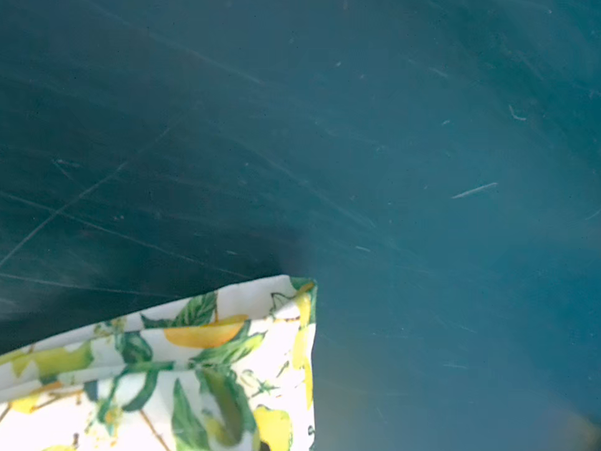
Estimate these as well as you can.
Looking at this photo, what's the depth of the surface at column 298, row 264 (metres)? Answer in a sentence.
The surface at column 298, row 264 appears at a camera distance of 0.142 metres.

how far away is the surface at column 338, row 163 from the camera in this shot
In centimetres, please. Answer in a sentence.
Seen from the camera, the surface at column 338, row 163 lies at a depth of 14.0 centimetres.

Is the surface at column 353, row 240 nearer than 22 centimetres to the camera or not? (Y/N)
Y

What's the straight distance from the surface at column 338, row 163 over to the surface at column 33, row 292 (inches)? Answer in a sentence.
The surface at column 33, row 292 lies at a distance from the surface at column 338, row 163 of about 3.8 inches.

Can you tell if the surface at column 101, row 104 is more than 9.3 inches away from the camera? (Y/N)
N

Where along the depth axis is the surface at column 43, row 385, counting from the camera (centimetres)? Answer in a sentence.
Relative to the camera, the surface at column 43, row 385 sits at a depth of 10.0 centimetres.

